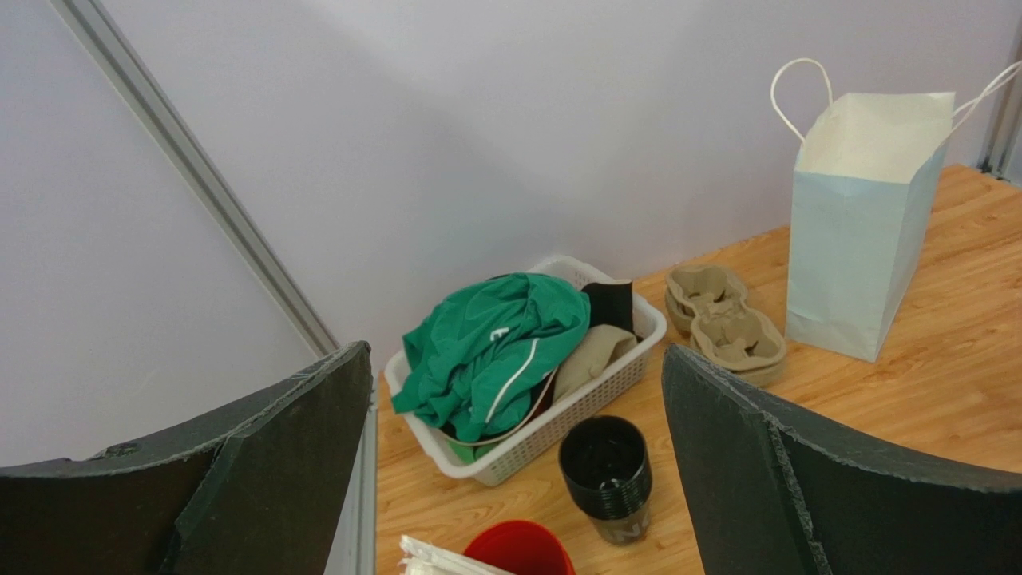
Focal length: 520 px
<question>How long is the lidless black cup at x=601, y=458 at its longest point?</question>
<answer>142 mm</answer>
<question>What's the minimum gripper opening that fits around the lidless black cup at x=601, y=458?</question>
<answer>81 mm</answer>
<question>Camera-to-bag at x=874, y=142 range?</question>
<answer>628 mm</answer>
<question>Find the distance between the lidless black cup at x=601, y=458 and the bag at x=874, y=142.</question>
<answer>506 mm</answer>
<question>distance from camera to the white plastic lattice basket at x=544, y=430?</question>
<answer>652 mm</answer>
